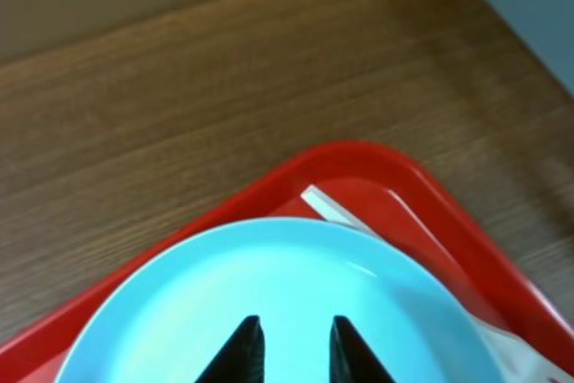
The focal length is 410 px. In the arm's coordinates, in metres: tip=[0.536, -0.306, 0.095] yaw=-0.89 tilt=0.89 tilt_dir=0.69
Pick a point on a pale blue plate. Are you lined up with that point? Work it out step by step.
Pale blue plate: pixel (292, 271)
Spot straight below the gripper: (300, 357)
Gap right in the image ≈ -0.004 m
Gap up in the image ≈ 0.038 m
Image right, in the arm's axes = (cos(yaw), sin(yaw)) = (cos(-0.89), sin(-0.89)) = (0.629, -0.777)
Image up, in the arm's axes = (-sin(yaw), cos(yaw)) = (0.777, 0.629)
Move = gap right × image right + gap up × image up = -0.004 × (0.629, -0.777) + 0.038 × (0.777, 0.629) = (0.027, 0.027) m
Goal = tip + move = (0.536, -0.306) + (0.027, 0.027) = (0.563, -0.279) m
Length of the move = √(0.027² + 0.027²) = 0.038 m
Lined up (within 0.02 m)? 0.038 ≥ 0.02, so no
